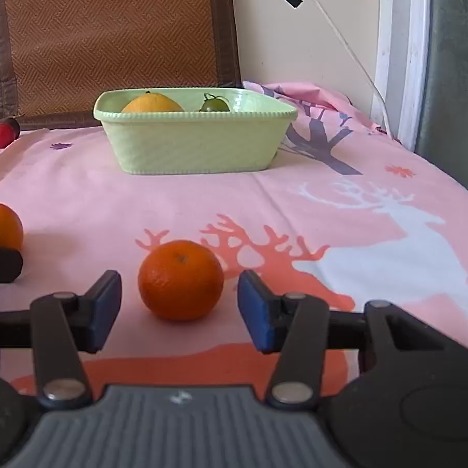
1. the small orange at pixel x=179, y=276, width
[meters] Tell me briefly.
0.037 m, roughly.
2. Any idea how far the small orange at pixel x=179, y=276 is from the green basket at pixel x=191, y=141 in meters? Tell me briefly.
Best guess: 0.161 m.
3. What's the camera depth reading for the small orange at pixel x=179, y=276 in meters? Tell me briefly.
I'd say 0.155 m.
